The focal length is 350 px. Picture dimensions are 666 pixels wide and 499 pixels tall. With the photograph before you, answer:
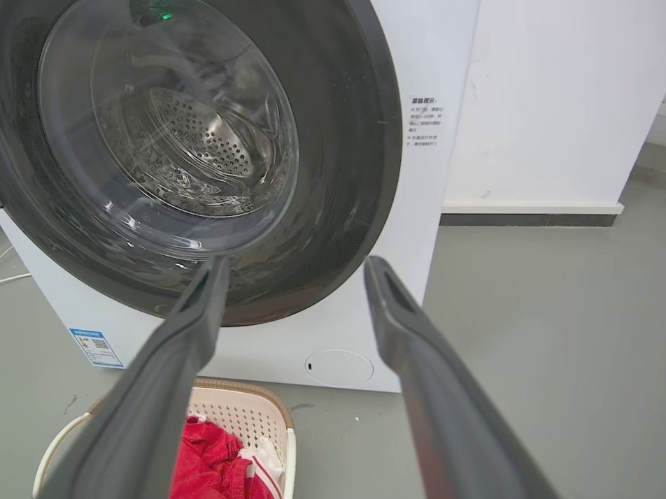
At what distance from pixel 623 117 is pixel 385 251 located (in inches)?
32.17

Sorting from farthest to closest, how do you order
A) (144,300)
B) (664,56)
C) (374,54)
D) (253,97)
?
(664,56)
(144,300)
(253,97)
(374,54)

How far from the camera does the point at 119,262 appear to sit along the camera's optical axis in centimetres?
44.3

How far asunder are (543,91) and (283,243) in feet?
2.562

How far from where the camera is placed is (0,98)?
32.1 cm

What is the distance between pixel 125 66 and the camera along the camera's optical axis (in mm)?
349

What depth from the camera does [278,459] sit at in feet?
1.707

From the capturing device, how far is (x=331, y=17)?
0.837ft

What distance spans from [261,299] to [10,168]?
0.342 meters

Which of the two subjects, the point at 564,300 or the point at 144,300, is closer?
the point at 144,300

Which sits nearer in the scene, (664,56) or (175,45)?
(175,45)

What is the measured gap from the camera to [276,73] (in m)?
0.300

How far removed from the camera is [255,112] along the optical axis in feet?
1.234

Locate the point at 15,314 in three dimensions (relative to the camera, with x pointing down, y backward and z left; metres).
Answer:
(0.175, -0.817, 0.846)

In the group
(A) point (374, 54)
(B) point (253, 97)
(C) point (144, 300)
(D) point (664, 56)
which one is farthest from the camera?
(D) point (664, 56)

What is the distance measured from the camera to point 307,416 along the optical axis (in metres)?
0.616

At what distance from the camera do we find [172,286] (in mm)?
460

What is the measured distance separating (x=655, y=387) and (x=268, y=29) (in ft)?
2.720

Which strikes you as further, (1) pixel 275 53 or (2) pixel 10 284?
(2) pixel 10 284

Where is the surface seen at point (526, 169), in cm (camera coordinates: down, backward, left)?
(-21.1, -96.5, -50.1)

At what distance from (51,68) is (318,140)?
297 mm

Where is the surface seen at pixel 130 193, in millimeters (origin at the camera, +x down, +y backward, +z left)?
(-77, -440, 275)

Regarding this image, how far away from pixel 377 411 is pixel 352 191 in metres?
0.444
